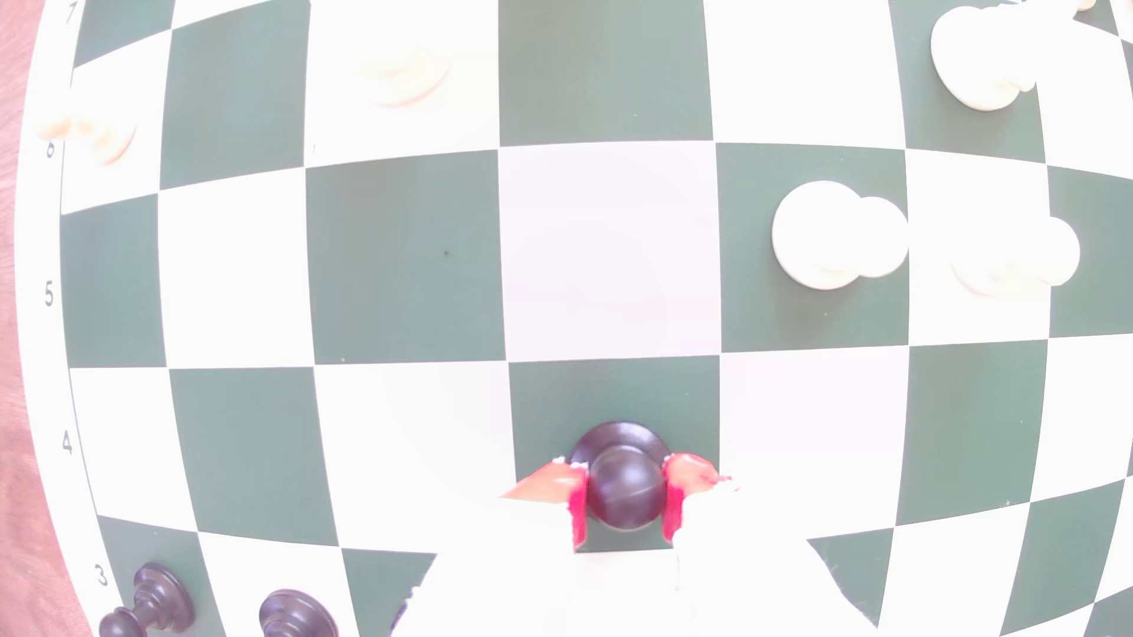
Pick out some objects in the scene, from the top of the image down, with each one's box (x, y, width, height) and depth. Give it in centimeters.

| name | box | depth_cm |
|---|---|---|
| green white chessboard | [15, 0, 1118, 637] | 12.7 |
| white chess pawn | [931, 0, 161, 111] | 10.5 |
| white chess pawn | [318, 0, 133, 106] | 11.2 |
| white chess pawn | [36, 96, 101, 68] | 11.3 |
| white chess pawn | [771, 181, 137, 109] | 11.3 |
| white chess pawn | [952, 216, 128, 79] | 11.0 |

